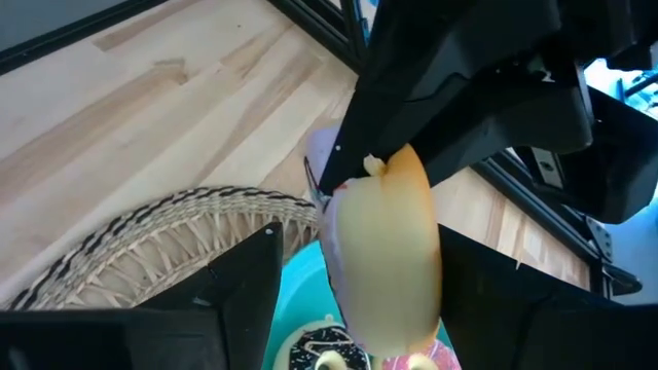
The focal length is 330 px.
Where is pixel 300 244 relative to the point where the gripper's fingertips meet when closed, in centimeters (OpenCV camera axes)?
(-3.7, 4.5, 23.4)

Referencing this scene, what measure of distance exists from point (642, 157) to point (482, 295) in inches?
3.92

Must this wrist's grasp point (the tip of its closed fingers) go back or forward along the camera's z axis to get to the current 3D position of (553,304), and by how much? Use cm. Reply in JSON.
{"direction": "back", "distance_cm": 5.0}

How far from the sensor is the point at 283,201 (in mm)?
361

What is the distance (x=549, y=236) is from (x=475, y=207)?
0.157 meters

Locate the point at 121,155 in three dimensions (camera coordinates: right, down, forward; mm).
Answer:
(-194, -25, 314)

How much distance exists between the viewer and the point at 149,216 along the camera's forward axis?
0.299 meters

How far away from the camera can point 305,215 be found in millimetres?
364

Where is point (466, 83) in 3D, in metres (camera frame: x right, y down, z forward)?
(0.042, -0.030, 0.101)

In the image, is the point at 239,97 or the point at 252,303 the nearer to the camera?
the point at 252,303

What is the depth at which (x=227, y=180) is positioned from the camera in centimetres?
34.8

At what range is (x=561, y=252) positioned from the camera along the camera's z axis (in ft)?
1.756

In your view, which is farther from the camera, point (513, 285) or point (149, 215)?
point (149, 215)

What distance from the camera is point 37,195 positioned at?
27.1 cm

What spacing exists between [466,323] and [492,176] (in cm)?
49.6

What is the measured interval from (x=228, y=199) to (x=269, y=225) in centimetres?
24.8

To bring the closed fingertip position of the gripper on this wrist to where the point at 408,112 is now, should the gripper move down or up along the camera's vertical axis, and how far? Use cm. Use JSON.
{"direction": "up", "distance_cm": 3.9}

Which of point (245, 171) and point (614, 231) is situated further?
point (614, 231)

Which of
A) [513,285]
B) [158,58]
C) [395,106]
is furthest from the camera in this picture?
[158,58]

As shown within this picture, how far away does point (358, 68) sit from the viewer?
1.664ft

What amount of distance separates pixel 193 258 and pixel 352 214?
245 mm

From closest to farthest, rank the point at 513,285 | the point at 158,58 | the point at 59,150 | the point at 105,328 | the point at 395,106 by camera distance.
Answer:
the point at 105,328, the point at 513,285, the point at 395,106, the point at 59,150, the point at 158,58

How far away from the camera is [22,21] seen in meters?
0.333

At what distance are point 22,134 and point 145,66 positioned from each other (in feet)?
0.441

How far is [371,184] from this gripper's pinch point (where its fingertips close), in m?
0.021

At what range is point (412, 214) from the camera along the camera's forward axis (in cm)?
9.3

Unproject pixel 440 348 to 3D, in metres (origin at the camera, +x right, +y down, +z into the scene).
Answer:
(0.112, 0.164, 0.326)
